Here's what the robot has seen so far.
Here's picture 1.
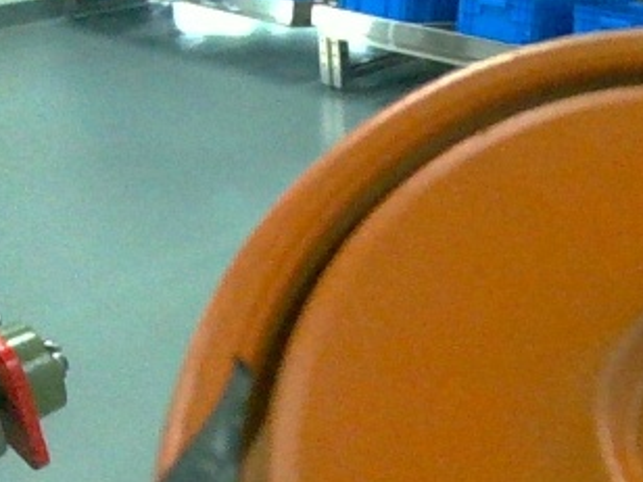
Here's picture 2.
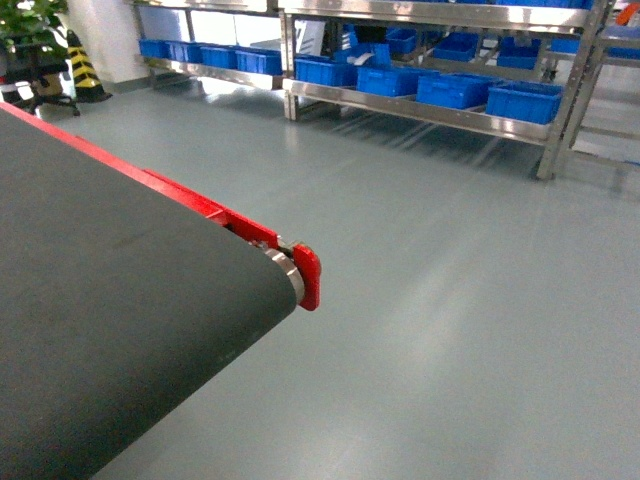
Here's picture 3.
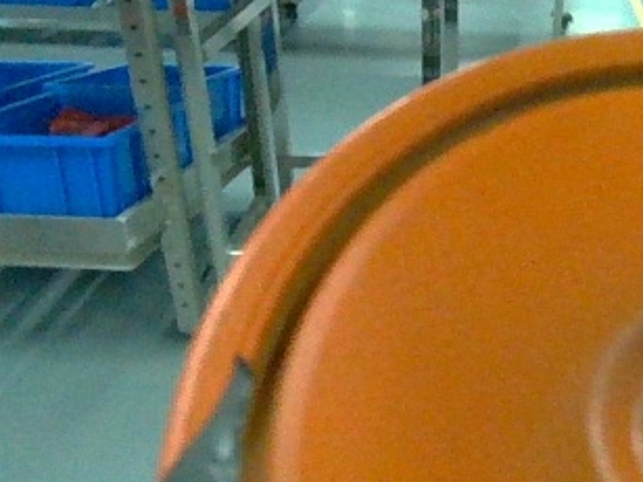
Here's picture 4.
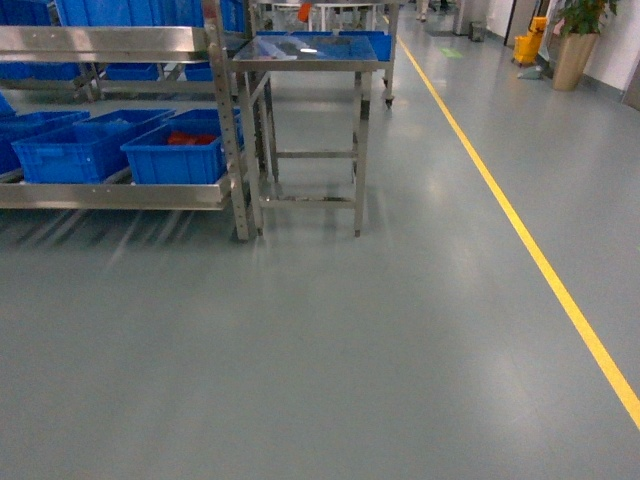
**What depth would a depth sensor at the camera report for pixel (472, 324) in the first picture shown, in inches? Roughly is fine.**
4

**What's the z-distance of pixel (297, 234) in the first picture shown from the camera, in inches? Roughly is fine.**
4

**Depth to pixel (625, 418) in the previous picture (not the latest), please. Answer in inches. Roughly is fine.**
3

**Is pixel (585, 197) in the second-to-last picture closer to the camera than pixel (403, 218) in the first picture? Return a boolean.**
True

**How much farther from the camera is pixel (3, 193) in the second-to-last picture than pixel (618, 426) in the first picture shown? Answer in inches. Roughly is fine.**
65

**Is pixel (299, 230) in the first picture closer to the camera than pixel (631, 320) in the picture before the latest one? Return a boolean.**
False

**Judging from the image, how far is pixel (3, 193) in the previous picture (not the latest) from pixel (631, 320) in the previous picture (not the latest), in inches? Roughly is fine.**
70

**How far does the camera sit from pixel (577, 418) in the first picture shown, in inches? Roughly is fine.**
4

